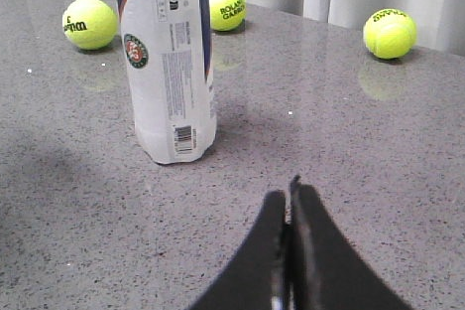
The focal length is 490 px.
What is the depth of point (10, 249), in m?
0.363
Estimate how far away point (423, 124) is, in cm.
52.6
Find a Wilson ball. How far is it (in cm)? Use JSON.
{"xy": [90, 22], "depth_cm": 62.4}
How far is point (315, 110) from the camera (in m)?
0.543
